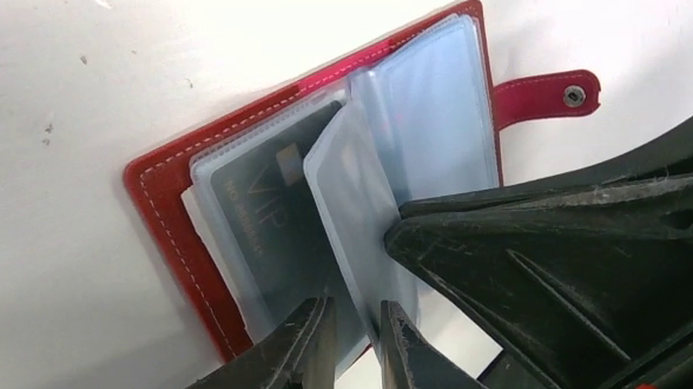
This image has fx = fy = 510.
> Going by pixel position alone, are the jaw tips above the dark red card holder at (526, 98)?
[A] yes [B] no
B
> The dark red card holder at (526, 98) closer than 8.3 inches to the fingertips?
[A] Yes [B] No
A
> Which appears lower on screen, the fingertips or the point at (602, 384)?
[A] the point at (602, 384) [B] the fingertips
A
